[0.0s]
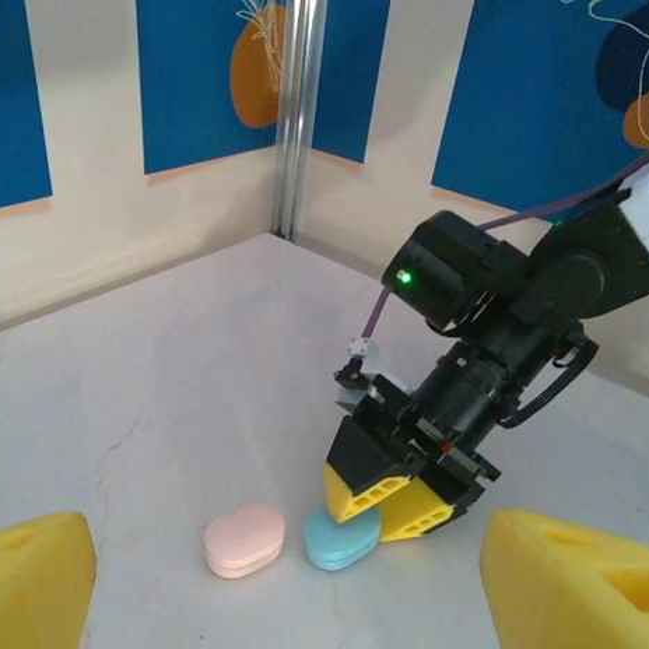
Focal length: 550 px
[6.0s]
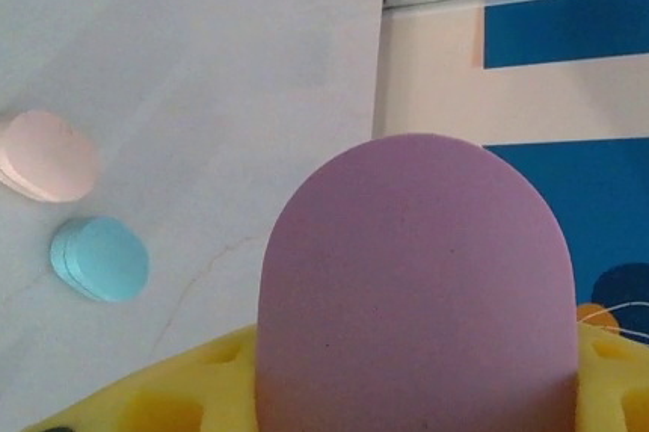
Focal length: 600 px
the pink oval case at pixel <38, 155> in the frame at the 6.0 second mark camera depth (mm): 310
